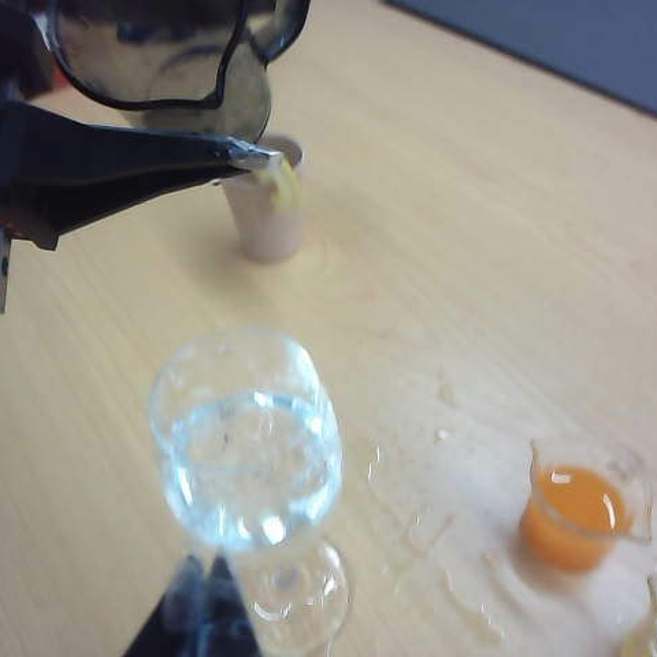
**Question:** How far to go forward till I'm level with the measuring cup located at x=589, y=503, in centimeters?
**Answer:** Approx. 18.7 cm.

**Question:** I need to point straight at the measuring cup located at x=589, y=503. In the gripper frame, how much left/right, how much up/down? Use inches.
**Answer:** Right 7.3 in, down 7.2 in.

